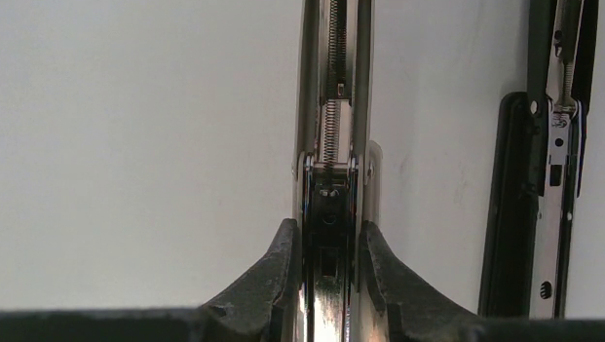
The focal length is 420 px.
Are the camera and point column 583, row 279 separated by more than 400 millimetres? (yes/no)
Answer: no
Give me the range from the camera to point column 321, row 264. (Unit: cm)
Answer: 12.8 centimetres
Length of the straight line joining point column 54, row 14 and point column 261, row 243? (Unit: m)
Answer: 0.157 metres
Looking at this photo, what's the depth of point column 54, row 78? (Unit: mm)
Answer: 227 millimetres
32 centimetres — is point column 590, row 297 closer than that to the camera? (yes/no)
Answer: yes
